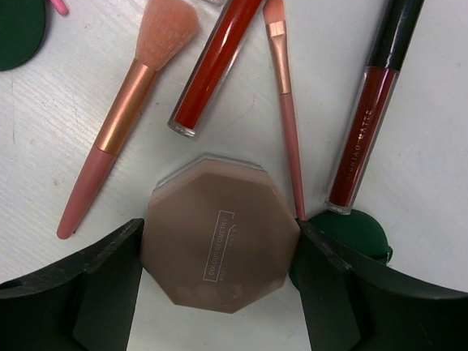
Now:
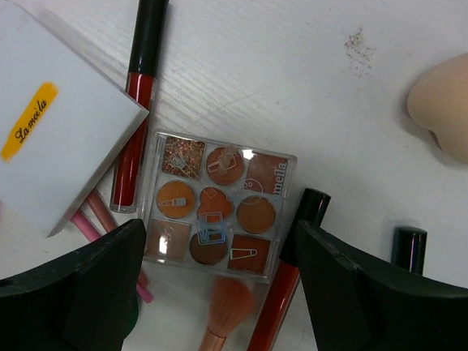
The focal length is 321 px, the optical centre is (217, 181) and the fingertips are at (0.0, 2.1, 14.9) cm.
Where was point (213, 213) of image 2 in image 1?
out of view
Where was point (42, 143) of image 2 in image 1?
out of view
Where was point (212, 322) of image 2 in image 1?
[140, 49]
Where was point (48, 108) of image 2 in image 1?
out of view
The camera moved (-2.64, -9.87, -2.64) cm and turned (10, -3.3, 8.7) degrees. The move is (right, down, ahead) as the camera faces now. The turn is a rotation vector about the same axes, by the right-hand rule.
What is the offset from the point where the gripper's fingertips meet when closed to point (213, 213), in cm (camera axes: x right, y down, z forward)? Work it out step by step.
Same point in image 1: out of view, so can't triangulate
Depth ≈ 15.8 cm
Right of the camera = (x - centre x) * depth / focal length = (213 - 217) * 15.8 / 321 = -0.2 cm
Down from the camera = (y - centre y) * depth / focal length = (213 - 181) * 15.8 / 321 = 1.6 cm
From the fingertips = (right, down, depth) - fingertips = (-0.2, 1.6, 15.8) - (0.0, 2.1, 14.9) = (-0.2, -0.5, 0.9) cm
Between the fingers? maybe
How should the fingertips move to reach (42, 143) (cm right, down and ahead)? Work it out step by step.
Same point in image 1: out of view, so can't triangulate
Depth ≈ 13.9 cm
Right of the camera = (x - centre x) * depth / focal length = (42 - 217) * 13.9 / 321 = -7.6 cm
Down from the camera = (y - centre y) * depth / focal length = (143 - 181) * 13.9 / 321 = -1.6 cm
From the fingertips = (right, down, depth) - fingertips = (-7.6, -1.6, 13.9) - (0.0, 2.1, 14.9) = (-7.6, -3.7, -1.0) cm
Between the fingers? no
